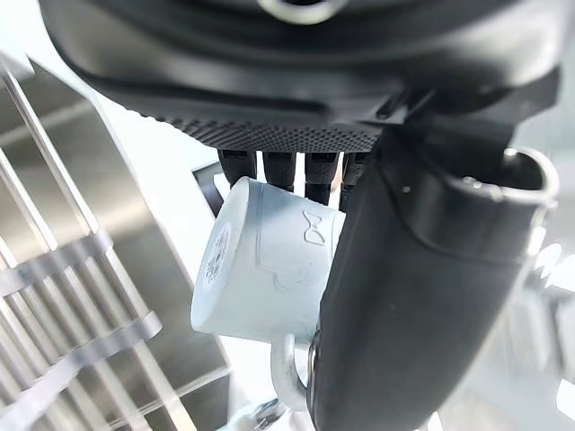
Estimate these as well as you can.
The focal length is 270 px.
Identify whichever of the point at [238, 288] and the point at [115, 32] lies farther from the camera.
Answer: The point at [238, 288].
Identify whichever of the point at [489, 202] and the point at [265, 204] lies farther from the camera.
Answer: The point at [265, 204].
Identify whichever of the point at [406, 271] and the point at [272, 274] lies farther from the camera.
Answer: The point at [272, 274].
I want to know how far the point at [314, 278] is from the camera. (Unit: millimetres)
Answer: About 100 mm.
